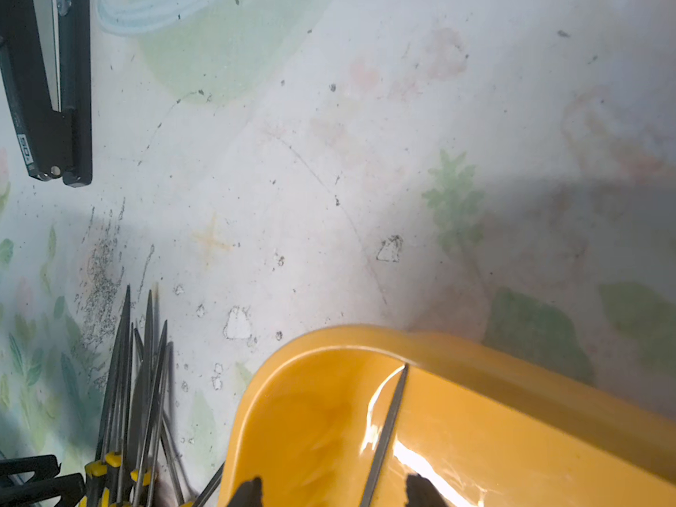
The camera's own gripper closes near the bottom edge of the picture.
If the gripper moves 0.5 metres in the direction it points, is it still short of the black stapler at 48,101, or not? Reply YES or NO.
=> NO
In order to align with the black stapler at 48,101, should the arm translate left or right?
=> left
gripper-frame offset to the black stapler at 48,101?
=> left by 0.200 metres, up by 0.066 metres, forward by 0.236 metres
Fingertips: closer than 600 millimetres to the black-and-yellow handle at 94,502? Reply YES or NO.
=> YES
